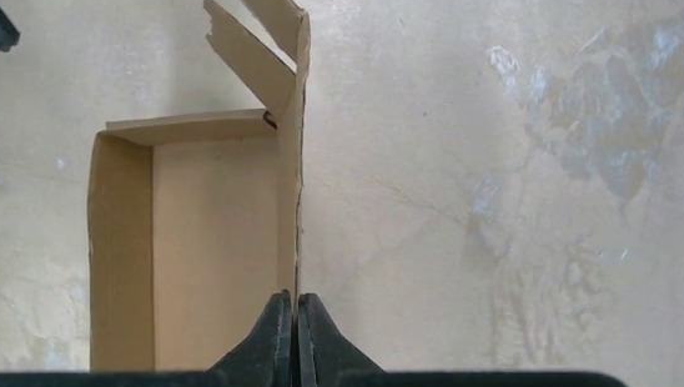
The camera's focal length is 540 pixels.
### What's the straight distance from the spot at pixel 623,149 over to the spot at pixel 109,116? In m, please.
Best guess: 0.307 meters.

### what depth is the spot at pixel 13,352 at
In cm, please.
Maybe 32.9 centimeters.

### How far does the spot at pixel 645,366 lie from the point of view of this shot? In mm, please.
I'd estimate 315 millimeters.

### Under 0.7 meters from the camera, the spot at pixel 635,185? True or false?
True.

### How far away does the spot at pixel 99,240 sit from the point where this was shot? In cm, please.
About 28.5 centimeters.

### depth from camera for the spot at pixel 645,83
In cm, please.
It's roughly 31.9 centimeters from the lens.

